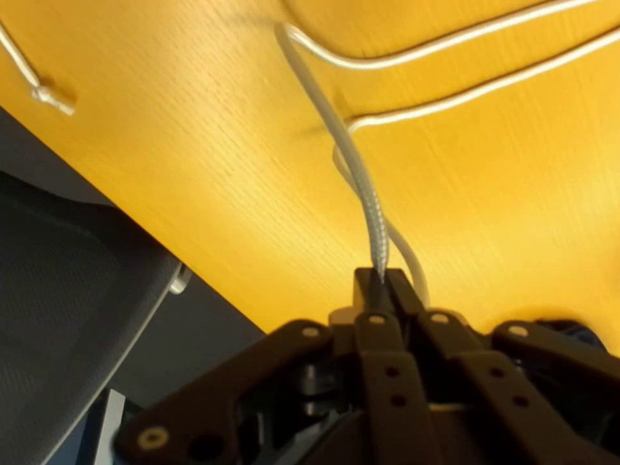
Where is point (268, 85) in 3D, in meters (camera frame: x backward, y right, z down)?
(-0.318, -0.028, -0.099)

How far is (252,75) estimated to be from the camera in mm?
313

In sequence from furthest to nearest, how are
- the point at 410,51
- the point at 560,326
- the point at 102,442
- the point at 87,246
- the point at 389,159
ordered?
the point at 102,442 → the point at 560,326 → the point at 87,246 → the point at 389,159 → the point at 410,51

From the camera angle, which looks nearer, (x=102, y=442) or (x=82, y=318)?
(x=82, y=318)

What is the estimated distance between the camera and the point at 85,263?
1.358 feet

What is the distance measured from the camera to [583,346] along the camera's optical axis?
115mm

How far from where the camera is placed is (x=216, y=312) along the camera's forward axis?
1.960 m

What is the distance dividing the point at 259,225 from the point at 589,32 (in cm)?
27.4

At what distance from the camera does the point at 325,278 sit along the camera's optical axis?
1.522ft

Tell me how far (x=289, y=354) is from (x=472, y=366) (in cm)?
4.0

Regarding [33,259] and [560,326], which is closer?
[33,259]

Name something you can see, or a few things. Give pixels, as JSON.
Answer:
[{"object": "held rope", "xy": [357, 162]}]

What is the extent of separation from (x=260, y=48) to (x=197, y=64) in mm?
42

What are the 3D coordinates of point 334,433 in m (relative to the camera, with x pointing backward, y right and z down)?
(-0.090, 0.005, 0.038)

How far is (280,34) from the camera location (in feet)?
0.967

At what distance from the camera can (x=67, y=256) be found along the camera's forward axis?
415mm

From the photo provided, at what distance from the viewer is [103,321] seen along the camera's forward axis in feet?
1.249

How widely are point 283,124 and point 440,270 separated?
0.230m
